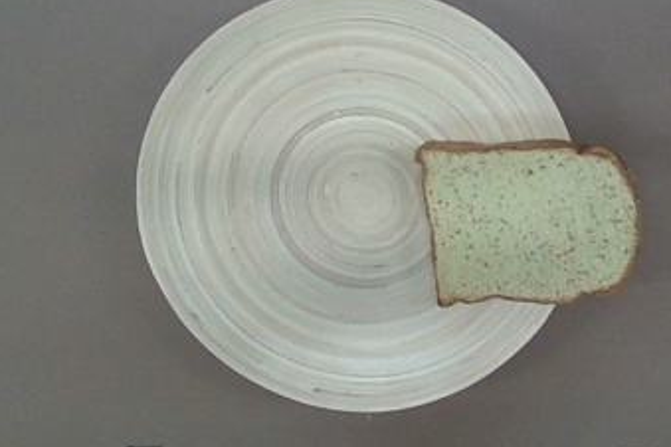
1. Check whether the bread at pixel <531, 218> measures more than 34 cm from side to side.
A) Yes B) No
B)
